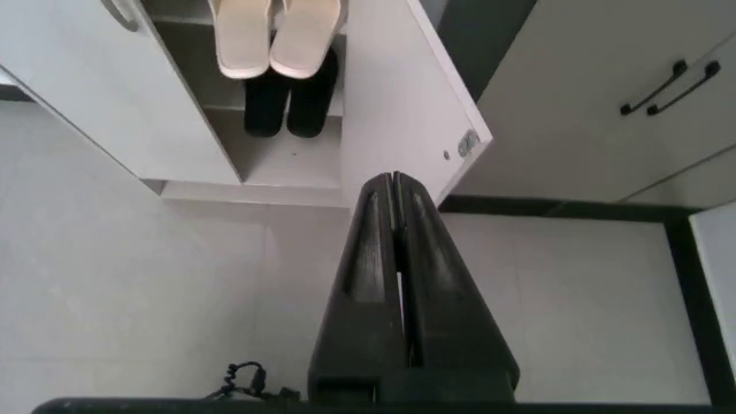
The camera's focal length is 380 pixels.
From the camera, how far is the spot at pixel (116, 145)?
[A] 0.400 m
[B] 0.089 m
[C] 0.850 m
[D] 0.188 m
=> C
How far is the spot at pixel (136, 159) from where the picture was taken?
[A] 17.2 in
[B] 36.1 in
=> B
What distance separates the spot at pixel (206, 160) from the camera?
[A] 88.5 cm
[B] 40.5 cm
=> A
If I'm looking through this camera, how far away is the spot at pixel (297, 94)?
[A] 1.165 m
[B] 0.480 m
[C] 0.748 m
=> C
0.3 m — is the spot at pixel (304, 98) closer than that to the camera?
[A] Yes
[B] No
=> B
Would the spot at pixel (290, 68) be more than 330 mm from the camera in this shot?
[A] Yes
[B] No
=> A
